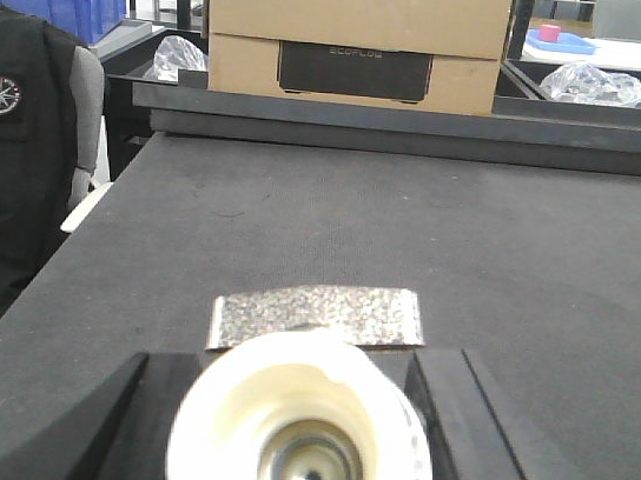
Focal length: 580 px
Guess how far the spot at (625, 7) is from the lens. Report lengths in mm. Roughly is fine. Return JSON.
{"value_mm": 2746}

Guess how far the cream-white round cup @ (299, 438) is from the lens. Report lengths in mm. Roughly is fine. Return JSON.
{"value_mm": 93}

Guess how far the spot at (137, 328) is from the lens. Report lengths in mm. Roughly is fine. Return JSON.
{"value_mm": 517}

Guess how far the spot at (104, 218) is from the lens. Report lengths in mm. Roughly is fine. Return JSON.
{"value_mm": 688}

Guess how far the spot at (635, 31) is from the lens. Report lengths in mm. Roughly is fine. Return JSON.
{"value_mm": 2755}

Guess how far the spot at (233, 441) is from the lens. Report lengths in mm. Roughly is fine. Return JSON.
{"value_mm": 87}

Which lies at the greater depth: the spot at (561, 245) or the spot at (85, 173)? Return JSON.
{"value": "spot at (85, 173)"}

how far is it the spot at (635, 31) to the cream-white round cup @ (299, 438)
Report lengths in mm. Roughly is fine. Return JSON.
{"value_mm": 3198}

